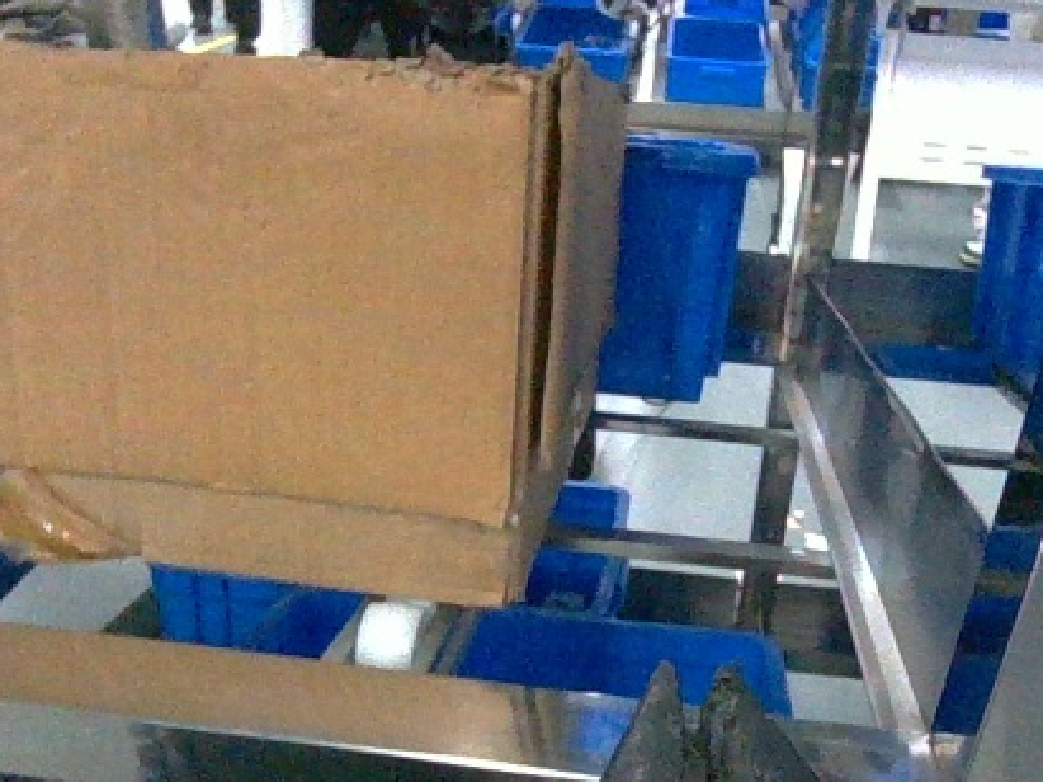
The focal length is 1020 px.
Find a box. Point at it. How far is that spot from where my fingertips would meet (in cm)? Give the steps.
Where the fingertips would meet: at (690, 689), depth ≈ 10.1 cm
Box: at (100, 313), depth ≈ 35.9 cm
Ahead = object depth − fingertip depth = 35.9 − 10.1 = 25.8 cm
Right of the fingertips ≈ -18.6 cm
Down from the fingertips ≈ -7.4 cm
Total distance = √(ahead² + right² + down²) = √(25.8² + (-18.6)² + (-7.4)²) = 32.7 cm
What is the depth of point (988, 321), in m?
0.899
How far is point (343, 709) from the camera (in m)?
0.342
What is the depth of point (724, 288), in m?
0.745
